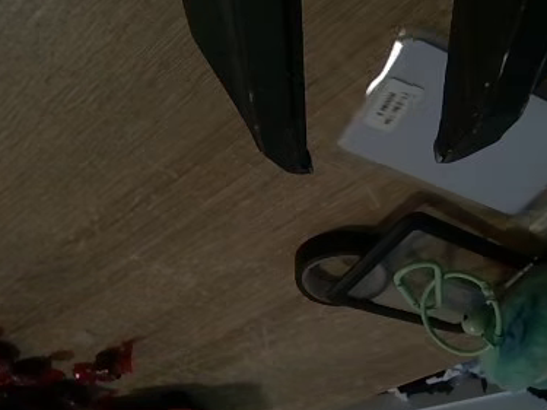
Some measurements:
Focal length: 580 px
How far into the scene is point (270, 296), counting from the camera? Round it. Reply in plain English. 32 centimetres from the camera.
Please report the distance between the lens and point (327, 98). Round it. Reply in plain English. 21 centimetres from the camera.
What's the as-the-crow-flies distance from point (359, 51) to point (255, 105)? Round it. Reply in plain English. Around 12 centimetres, point to point.
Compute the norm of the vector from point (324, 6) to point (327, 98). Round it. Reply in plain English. 4 centimetres
